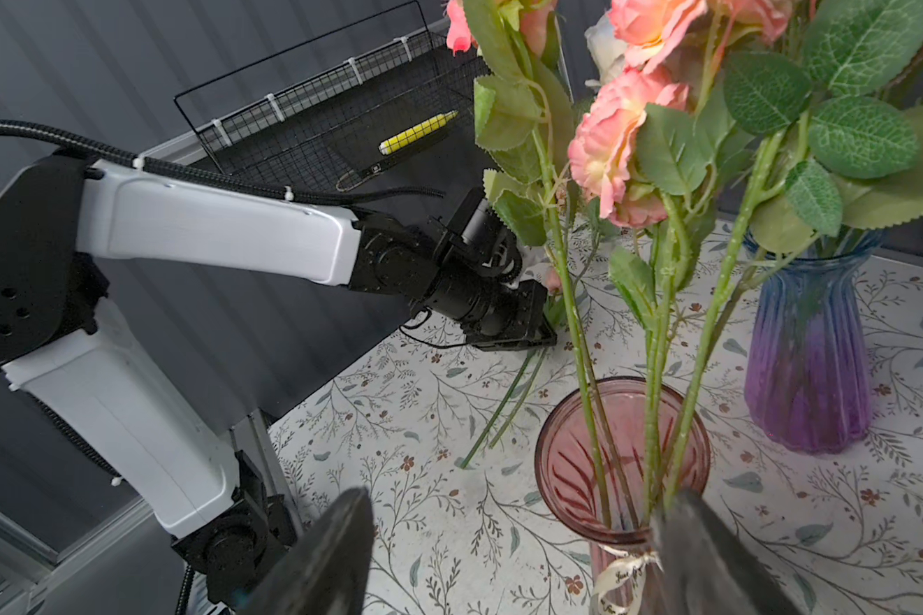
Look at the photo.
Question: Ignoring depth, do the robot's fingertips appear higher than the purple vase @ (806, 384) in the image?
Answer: No.

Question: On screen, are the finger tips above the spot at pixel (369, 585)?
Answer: Yes.

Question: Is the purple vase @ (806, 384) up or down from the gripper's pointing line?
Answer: Shift down.

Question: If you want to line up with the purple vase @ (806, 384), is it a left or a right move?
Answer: I'm going with right.

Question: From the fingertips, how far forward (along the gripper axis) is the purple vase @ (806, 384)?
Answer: 10 inches.

